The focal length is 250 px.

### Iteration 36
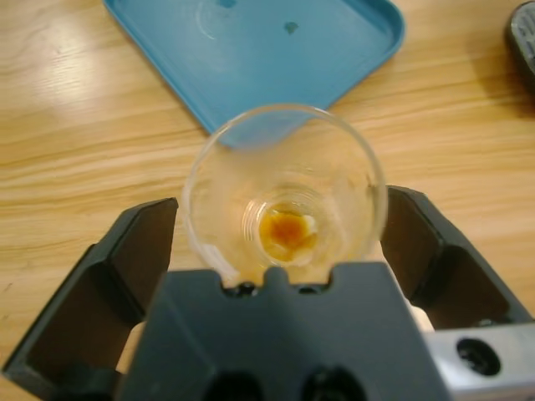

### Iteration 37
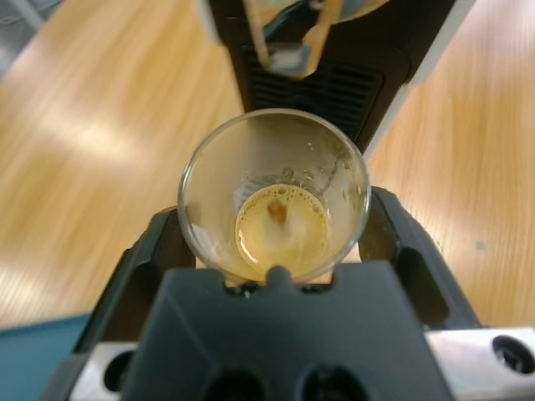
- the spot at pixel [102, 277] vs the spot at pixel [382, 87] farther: the spot at pixel [102, 277]
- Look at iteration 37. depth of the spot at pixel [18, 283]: 8.0in
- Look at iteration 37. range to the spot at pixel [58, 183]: 9.0in
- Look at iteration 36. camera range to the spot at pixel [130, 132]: 7.8in
